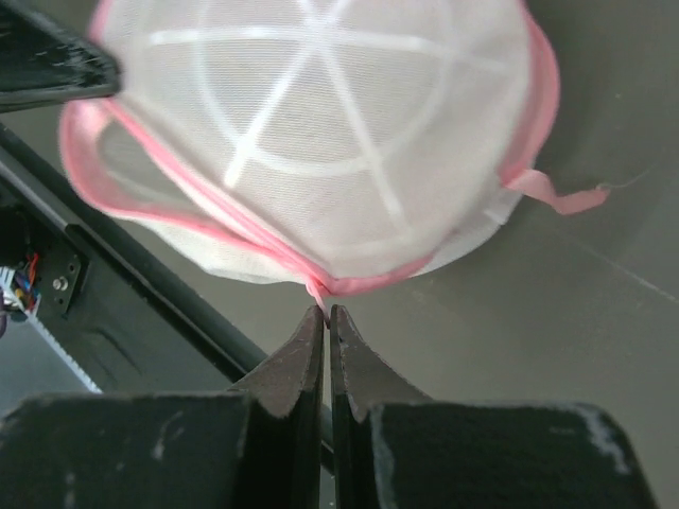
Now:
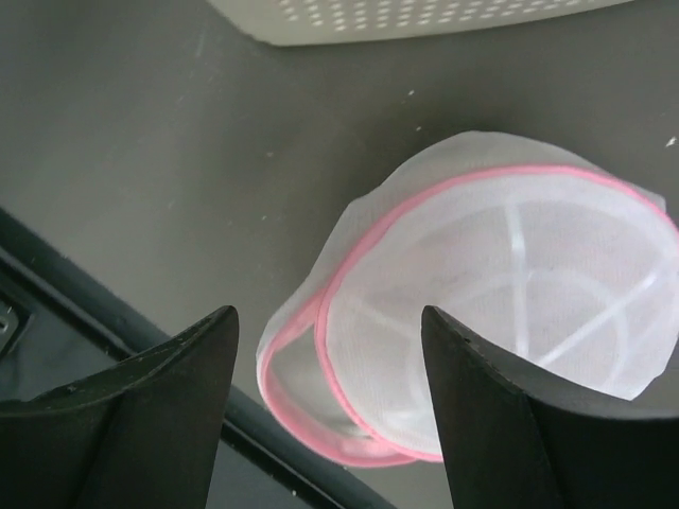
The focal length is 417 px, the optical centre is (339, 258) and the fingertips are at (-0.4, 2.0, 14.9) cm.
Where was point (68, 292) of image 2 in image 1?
[126, 255]
